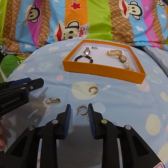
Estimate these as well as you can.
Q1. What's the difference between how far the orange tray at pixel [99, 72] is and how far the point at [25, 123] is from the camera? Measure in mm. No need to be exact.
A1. 73

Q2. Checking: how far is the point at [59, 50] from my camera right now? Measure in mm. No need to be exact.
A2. 309

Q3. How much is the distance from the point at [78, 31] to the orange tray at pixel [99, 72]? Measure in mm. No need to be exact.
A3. 359

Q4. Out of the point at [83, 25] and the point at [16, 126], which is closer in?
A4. point at [16, 126]

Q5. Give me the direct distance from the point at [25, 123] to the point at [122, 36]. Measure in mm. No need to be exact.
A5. 551

